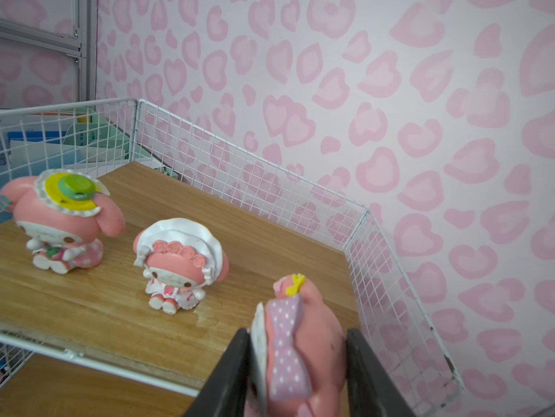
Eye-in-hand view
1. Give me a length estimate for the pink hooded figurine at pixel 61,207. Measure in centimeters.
roughly 6.2cm
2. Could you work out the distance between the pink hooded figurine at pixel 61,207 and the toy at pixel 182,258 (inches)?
roughly 2.6in
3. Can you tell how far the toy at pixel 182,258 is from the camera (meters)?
roughly 0.139m
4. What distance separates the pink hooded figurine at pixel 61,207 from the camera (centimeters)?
roughly 12.5cm
